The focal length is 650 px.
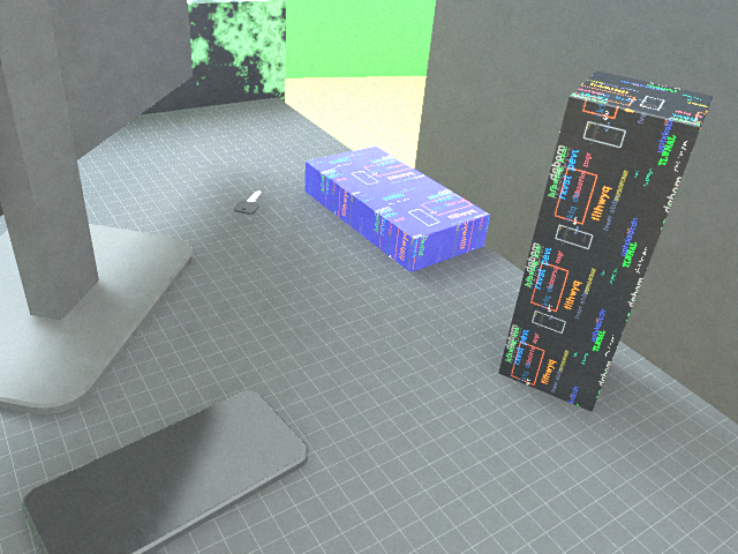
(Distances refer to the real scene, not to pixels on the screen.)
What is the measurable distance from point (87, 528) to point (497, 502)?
233 millimetres

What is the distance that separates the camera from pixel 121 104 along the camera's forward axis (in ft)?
1.879

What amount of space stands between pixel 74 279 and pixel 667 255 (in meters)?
0.673

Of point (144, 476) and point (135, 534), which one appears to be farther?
point (144, 476)

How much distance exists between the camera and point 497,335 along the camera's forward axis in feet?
1.735

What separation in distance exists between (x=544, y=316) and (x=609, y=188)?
0.103 meters

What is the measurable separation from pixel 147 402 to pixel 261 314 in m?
0.121

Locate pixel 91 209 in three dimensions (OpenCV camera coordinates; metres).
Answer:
(-0.275, -0.067, 0.644)

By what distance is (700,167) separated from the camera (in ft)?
2.441

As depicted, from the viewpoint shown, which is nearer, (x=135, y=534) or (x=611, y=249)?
(x=135, y=534)

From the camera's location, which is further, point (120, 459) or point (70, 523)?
point (120, 459)

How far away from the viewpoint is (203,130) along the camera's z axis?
2.722ft

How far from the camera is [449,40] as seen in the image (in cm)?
104.3

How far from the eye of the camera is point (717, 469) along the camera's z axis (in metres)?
0.429

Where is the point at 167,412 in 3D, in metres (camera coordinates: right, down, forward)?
(-0.134, 0.090, 0.432)

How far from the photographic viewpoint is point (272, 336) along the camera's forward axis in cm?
50.5

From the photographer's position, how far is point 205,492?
0.373 meters
